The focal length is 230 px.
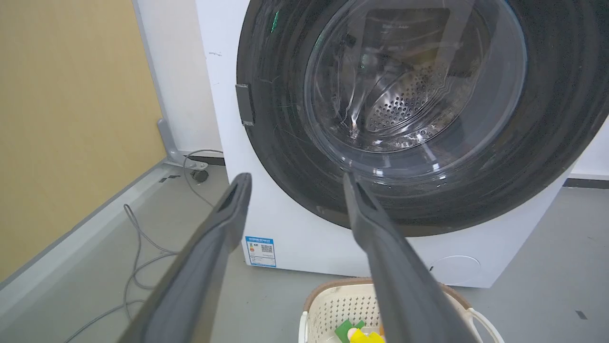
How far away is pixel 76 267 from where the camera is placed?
0.657 metres

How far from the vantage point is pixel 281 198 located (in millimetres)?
475

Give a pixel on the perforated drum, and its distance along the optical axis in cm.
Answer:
(404,105), 39.3 cm

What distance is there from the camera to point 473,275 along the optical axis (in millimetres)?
517

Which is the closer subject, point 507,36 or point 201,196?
point 507,36

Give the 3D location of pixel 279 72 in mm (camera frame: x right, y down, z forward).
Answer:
(-31, -134, 334)

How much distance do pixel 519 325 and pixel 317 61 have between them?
0.714 meters

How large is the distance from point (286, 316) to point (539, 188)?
0.541 meters

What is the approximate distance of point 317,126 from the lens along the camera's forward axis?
1.348ft

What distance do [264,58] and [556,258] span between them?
3.118 ft

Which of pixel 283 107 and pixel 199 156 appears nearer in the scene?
pixel 283 107

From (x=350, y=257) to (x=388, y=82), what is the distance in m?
0.385

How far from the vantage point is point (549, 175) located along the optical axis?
0.316 m

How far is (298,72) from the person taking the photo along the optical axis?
34.9 centimetres

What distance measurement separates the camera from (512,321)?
1.631 feet

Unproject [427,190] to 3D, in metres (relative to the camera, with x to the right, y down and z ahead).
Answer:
(0.212, 0.042, 0.389)

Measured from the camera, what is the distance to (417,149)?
417mm

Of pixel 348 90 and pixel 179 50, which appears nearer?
pixel 348 90
